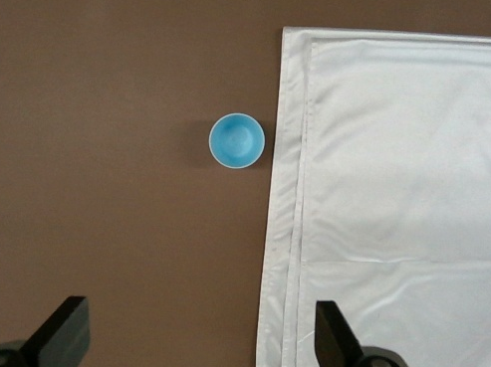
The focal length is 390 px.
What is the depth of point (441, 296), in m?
0.629
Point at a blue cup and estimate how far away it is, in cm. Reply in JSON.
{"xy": [236, 138], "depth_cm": 59.4}
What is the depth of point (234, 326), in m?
0.639
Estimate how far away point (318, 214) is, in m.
0.622
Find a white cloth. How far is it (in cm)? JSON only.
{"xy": [406, 205], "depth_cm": 61.9}
